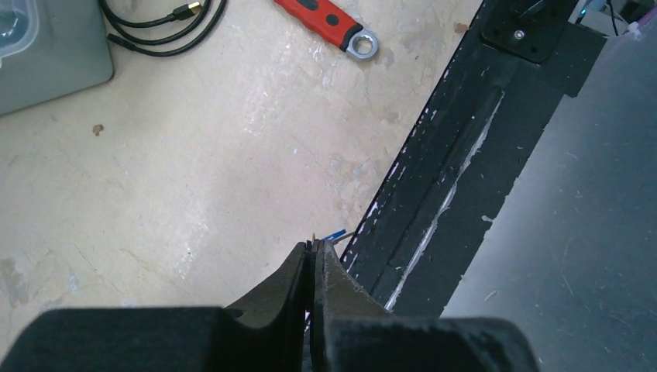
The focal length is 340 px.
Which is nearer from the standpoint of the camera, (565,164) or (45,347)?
(45,347)

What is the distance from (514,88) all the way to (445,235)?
16.2cm

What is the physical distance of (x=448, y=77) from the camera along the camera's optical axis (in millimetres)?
344

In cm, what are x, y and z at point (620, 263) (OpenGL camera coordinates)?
(27.2, -7.2, -31.3)

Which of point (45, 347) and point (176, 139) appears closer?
point (45, 347)

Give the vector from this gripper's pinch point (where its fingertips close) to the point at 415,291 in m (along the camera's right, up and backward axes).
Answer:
(0.090, -0.078, -0.183)

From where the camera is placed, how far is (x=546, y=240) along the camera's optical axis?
1.055 ft

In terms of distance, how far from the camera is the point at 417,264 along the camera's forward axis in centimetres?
33.3

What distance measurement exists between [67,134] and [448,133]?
0.431 metres

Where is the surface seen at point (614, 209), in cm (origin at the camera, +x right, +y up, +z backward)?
(27.0, -2.1, -31.6)

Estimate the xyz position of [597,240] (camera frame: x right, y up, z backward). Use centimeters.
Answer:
(25.4, -5.1, -31.6)

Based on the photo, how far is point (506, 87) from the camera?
1.095 ft

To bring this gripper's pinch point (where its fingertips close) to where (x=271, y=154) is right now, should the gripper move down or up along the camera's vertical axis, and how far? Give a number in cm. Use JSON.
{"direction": "up", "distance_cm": 6.0}

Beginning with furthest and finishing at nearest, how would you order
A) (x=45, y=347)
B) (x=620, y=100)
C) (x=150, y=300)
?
(x=150, y=300), (x=620, y=100), (x=45, y=347)

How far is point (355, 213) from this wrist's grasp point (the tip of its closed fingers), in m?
0.203

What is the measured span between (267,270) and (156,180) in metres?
0.161

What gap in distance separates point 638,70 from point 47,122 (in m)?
0.638

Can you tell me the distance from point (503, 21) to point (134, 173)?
1.400 feet

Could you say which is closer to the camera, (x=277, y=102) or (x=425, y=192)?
(x=425, y=192)

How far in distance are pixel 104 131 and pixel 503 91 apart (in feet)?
1.439

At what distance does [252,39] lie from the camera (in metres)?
0.370

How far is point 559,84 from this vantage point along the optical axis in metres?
0.327

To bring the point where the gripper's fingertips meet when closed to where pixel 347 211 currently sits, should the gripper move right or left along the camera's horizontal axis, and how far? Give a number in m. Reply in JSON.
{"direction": "right", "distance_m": 0.023}

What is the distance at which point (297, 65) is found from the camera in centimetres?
36.3

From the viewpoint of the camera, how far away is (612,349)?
1.014 ft

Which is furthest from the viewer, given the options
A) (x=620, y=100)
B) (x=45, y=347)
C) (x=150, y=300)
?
(x=150, y=300)

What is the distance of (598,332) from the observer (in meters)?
0.312
